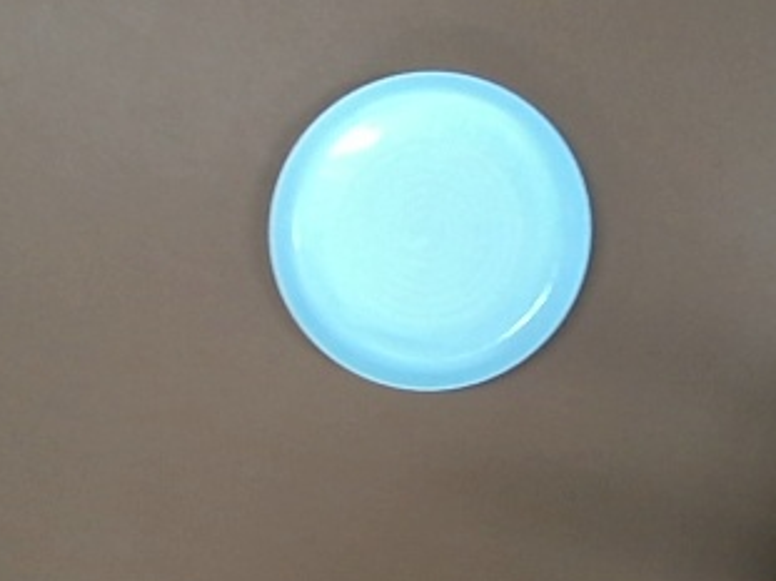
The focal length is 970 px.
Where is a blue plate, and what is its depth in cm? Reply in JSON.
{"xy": [432, 233], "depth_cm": 57.6}
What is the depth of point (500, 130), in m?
0.558
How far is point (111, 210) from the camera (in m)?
0.603
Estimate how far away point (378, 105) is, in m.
0.563
